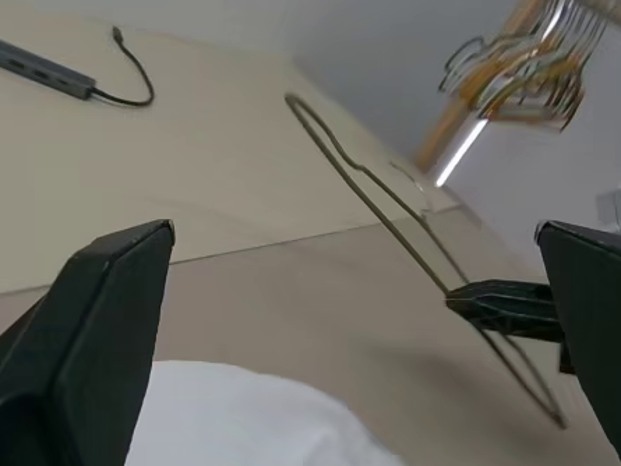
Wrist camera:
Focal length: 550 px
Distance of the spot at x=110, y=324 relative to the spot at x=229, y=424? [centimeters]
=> Best guess: 20 cm.
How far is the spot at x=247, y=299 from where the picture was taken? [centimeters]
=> 37 cm from the camera.
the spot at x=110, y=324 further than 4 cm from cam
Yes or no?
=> Yes.
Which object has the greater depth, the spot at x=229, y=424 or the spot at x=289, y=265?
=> The spot at x=289, y=265 is the farther one.
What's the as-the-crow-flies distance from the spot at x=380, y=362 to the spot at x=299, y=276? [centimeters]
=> Close to 9 cm.
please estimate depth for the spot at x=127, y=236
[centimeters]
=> Estimated at 9 cm.
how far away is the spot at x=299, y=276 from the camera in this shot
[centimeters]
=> Roughly 42 cm from the viewpoint.
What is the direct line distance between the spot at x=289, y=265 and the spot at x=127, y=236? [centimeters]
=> 34 cm
